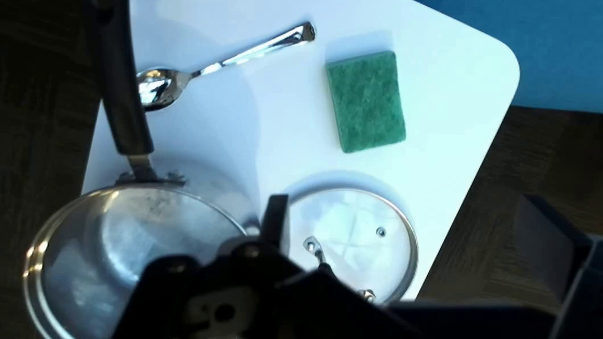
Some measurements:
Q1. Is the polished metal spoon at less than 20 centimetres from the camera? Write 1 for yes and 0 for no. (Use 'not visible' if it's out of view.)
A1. 0

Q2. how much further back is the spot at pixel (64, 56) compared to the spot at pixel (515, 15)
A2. Roughly 39.1 centimetres farther from the camera.

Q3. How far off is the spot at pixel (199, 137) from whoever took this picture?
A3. I'd say 38.5 centimetres.

